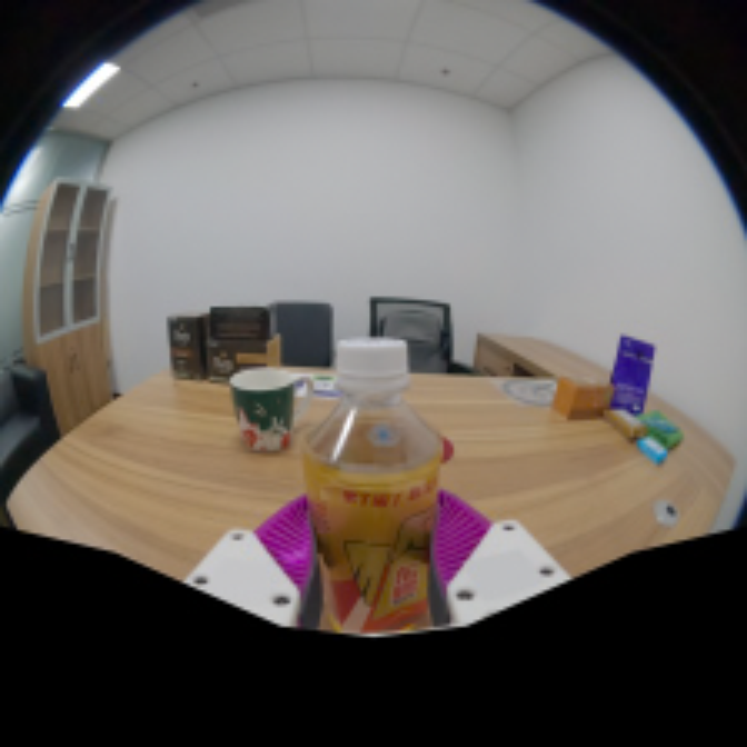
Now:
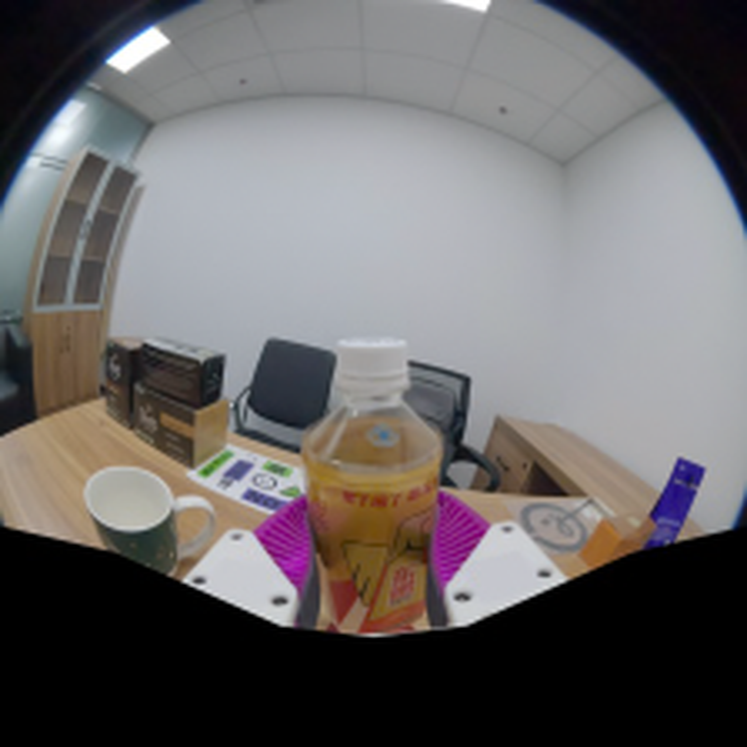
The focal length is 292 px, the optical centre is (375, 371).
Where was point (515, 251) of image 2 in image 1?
[472, 192]
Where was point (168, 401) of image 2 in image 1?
[241, 343]
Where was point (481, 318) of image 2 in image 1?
[451, 253]
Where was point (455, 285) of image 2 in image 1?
[423, 228]
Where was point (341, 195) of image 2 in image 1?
[309, 167]
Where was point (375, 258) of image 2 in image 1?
[349, 217]
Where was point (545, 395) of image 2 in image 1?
[519, 313]
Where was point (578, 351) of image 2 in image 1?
[542, 271]
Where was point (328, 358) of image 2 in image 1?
[325, 309]
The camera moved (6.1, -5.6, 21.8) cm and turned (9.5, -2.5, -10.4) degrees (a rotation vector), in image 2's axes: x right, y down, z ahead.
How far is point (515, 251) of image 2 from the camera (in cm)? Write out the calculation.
In image 1: (472, 192)
Lens distortion: too large to triangulate
Depth ≈ 145.6 cm
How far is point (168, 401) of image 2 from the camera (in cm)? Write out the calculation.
In image 1: (241, 343)
Lens distortion: too large to triangulate
Depth ≈ 33.9 cm
